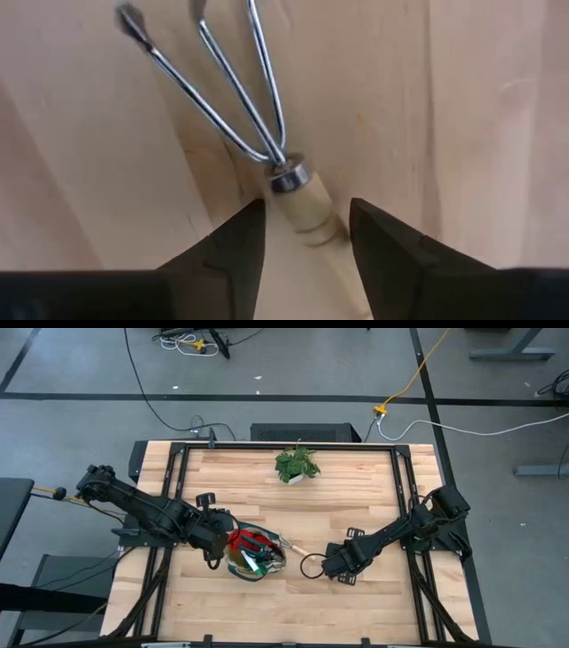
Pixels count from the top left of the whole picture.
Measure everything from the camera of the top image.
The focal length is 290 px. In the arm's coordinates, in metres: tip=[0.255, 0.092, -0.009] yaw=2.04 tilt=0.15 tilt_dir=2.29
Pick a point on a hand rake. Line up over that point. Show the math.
Hand rake: pixel (268, 155)
Spot straight below the gripper: (310, 210)
Offset right in the image ≈ -0.016 m
Offset up in the image ≈ 0.022 m
Image right, in the arm's axes = (cos(yaw), sin(yaw)) = (cos(2.04), sin(2.04)) = (-0.452, 0.892)
Image up, in the arm's axes = (-sin(yaw), cos(yaw)) = (-0.892, -0.452)
Move = offset right · image right + offset up · image up = -0.016 · (-0.452, 0.892) + 0.022 · (-0.892, -0.452) = (-0.012, -0.024) m
Goal = tip + move = (0.255, 0.092) + (-0.012, -0.024) = (0.243, 0.068) m
Distance to move = √((-0.012)² + (-0.024)²) = 0.027 m
Lined up before moving (within 0.02 m)? 0.027 ≥ 0.02, so no
